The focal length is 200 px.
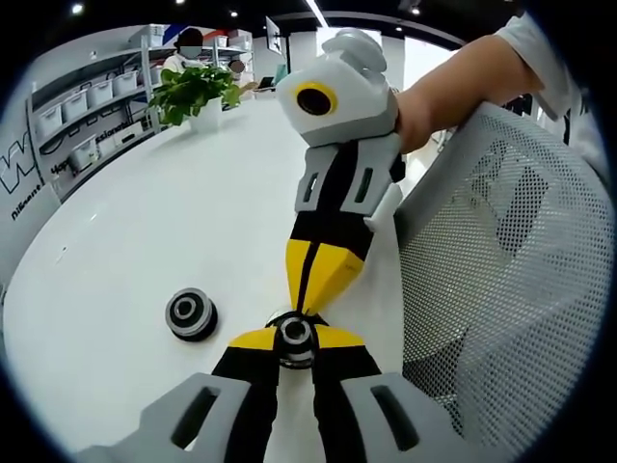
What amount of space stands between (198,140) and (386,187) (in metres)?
0.654

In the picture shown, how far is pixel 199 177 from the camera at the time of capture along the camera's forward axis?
331 millimetres

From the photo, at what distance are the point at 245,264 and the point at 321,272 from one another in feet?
0.319

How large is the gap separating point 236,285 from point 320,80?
169mm

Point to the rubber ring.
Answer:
[278, 327]

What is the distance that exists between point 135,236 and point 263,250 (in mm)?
203

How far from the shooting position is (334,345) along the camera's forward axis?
0.083 metres

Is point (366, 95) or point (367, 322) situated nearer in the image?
point (366, 95)

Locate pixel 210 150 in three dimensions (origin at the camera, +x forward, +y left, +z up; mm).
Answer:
(444, 237, 211)

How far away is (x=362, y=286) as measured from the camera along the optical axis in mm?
167

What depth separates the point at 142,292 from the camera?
6.14 inches

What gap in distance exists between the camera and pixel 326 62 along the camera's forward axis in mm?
86

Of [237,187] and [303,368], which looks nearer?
[303,368]

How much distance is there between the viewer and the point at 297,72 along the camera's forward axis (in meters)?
0.098

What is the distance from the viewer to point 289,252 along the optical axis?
137 millimetres

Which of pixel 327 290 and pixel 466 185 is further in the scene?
pixel 466 185

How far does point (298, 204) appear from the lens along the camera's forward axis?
0.495 feet

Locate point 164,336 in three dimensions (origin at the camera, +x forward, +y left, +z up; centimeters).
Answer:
(12.7, 11.9, -8.6)
